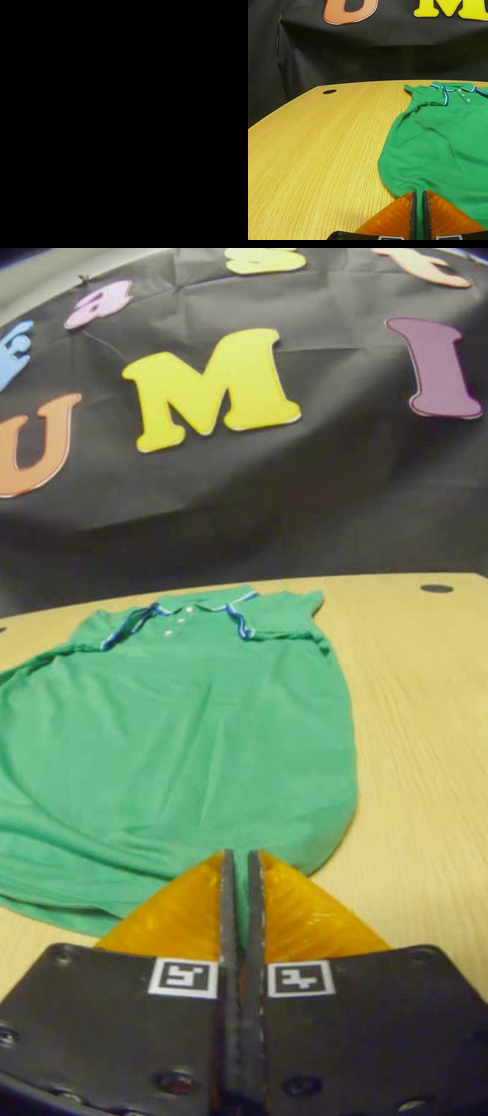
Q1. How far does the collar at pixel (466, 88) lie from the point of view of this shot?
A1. ~38.2 cm.

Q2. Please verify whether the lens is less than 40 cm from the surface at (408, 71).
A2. No.

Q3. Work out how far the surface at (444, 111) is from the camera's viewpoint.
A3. ~28.9 cm.

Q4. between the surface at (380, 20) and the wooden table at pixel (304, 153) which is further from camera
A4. The surface at (380, 20).

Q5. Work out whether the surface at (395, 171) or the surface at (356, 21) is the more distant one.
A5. The surface at (356, 21).

